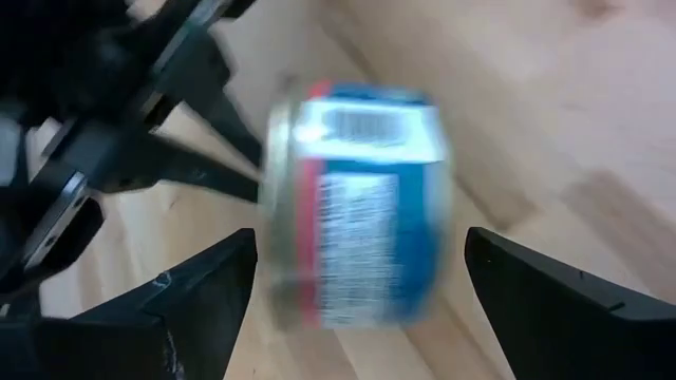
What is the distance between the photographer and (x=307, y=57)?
0.680 feet

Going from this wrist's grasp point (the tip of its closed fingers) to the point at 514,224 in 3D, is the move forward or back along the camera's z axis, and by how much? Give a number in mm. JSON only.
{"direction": "forward", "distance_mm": 24}

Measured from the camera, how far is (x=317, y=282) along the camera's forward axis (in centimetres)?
9.2

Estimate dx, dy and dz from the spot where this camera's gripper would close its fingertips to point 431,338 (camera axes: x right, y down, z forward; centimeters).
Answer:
(2.9, 4.3, 3.2)

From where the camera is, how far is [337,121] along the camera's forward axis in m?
0.096

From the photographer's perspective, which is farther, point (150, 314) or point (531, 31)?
point (531, 31)

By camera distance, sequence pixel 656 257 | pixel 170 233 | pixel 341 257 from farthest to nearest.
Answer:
1. pixel 170 233
2. pixel 656 257
3. pixel 341 257

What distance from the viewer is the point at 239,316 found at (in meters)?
0.090

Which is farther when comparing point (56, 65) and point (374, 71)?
point (374, 71)

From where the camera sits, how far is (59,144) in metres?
0.119

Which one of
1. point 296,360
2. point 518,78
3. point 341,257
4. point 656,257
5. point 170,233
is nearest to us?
point 341,257

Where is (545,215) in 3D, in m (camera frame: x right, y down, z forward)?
(0.079, 0.010, 0.129)

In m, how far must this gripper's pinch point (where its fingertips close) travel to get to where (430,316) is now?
0.056

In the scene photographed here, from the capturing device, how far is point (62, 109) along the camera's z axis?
0.117 meters

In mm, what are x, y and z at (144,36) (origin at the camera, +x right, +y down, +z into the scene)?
(-70, -56, 125)

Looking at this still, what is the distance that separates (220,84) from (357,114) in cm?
6.5

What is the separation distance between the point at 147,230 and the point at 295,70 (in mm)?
163

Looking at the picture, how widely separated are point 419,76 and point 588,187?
0.086 m

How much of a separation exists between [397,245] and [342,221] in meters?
0.016

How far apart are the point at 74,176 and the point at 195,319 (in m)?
0.095

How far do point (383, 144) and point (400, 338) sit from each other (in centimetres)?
9.5

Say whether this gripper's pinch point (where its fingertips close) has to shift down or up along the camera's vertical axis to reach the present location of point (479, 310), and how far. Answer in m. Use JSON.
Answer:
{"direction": "down", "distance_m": 0.029}

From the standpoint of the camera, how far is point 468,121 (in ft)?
0.493

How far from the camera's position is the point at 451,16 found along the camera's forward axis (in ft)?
0.540

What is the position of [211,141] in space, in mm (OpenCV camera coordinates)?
(-86, -33, 239)

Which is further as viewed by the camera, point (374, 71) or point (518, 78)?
point (374, 71)

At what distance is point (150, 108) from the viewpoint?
138mm
